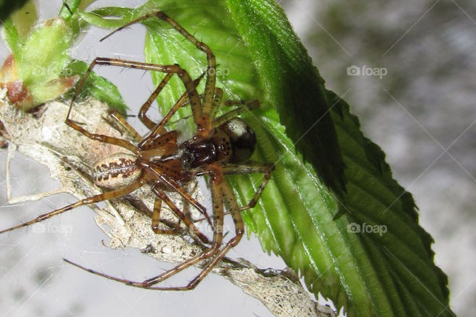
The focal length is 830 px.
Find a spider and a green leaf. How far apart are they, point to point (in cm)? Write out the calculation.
Spider: pixel (176, 160), depth ≈ 5.5 cm
Green leaf: pixel (311, 215), depth ≈ 4.7 cm
Gap in the image plane ≈ 0.8 cm
Depth gap = 5.5 - 4.7 = 0.8 cm
Straight-line distance = √(gap in the image plane² + depth gap²) = √(0.8² + 0.8²) = 1.1 cm
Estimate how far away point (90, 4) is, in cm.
4.6
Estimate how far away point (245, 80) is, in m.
0.049
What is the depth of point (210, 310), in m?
0.061
